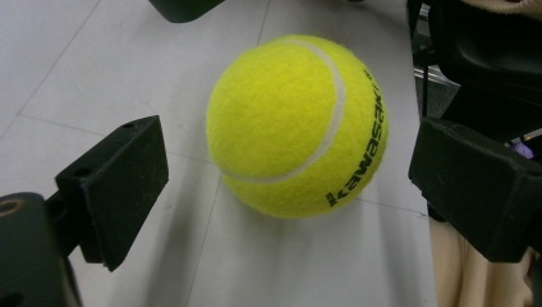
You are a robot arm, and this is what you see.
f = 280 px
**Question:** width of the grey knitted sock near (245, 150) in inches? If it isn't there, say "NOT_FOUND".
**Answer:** NOT_FOUND

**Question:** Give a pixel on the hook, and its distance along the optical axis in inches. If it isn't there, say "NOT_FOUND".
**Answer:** NOT_FOUND

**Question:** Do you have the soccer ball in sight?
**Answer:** no

